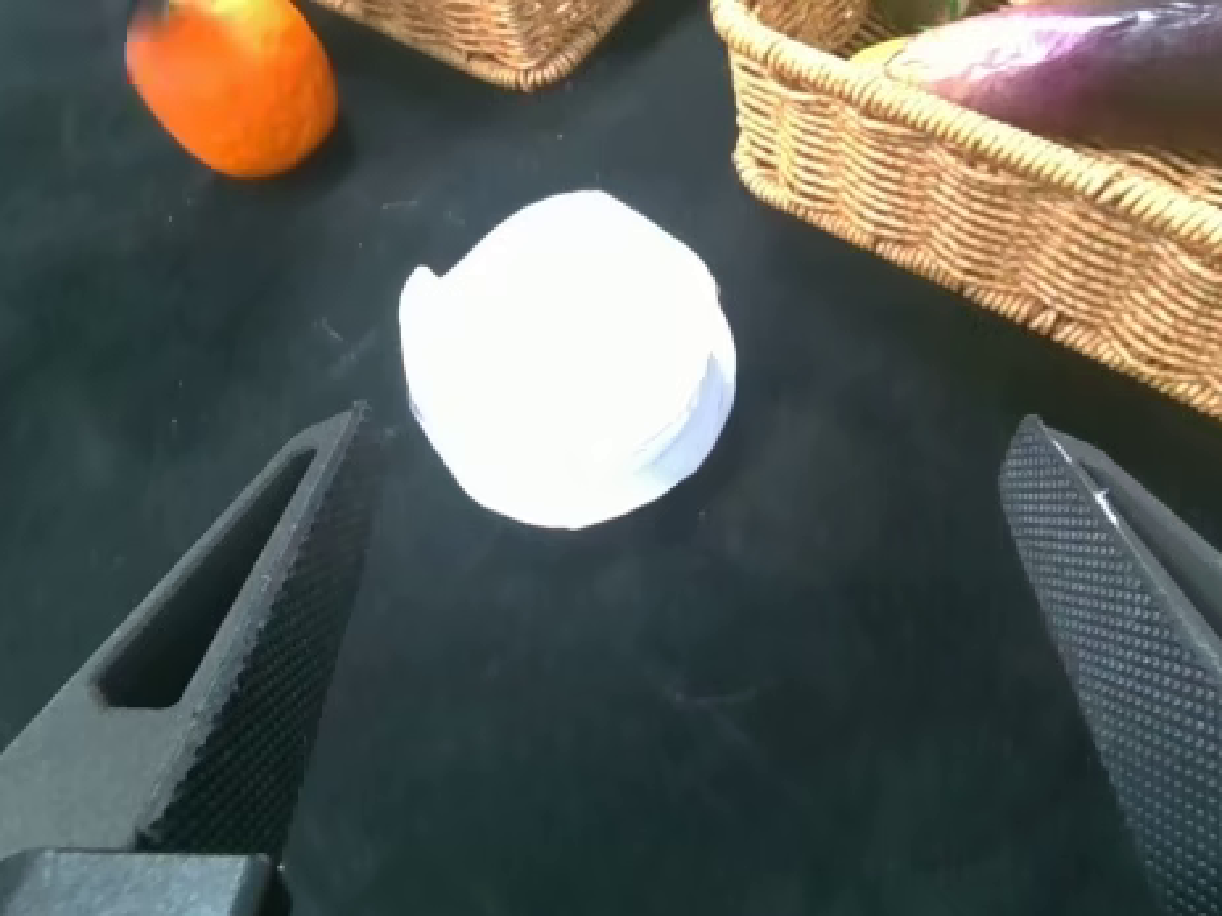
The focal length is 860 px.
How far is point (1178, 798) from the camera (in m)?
0.08
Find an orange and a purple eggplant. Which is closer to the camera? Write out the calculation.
Orange: at (230, 77), depth ≈ 32.0 cm
Purple eggplant: at (1170, 75), depth ≈ 24.0 cm
Compare the depths: 24.0 < 32.0
Answer: purple eggplant
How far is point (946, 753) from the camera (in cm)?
22.2
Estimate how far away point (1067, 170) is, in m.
0.20
